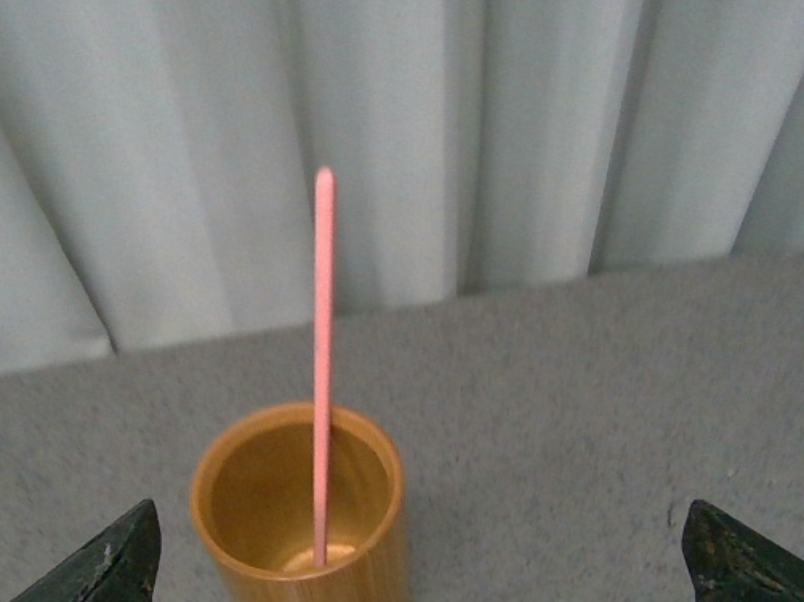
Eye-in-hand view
Does the direction the gripper faces take it within 1 cm of the pink chopstick? -> no
Along the approach direction, how far is the pink chopstick past the fingertips? Tell me briefly. -> The pink chopstick is 16.2 cm ahead.
